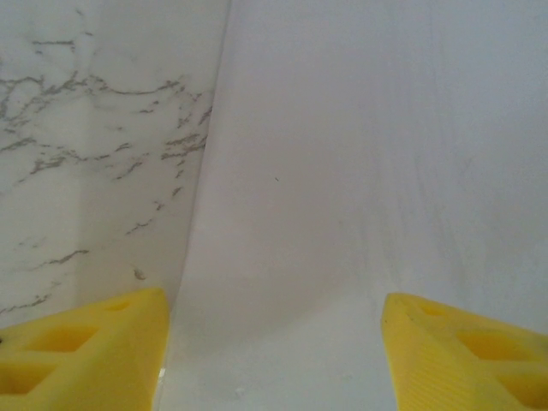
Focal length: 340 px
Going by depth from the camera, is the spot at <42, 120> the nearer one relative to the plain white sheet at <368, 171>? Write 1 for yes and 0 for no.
1
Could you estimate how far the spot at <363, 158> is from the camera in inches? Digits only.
4.4
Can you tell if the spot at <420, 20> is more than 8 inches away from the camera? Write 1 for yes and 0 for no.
0
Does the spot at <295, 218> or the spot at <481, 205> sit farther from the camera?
spot at <481, 205>
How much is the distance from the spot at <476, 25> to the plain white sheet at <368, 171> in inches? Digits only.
2.8
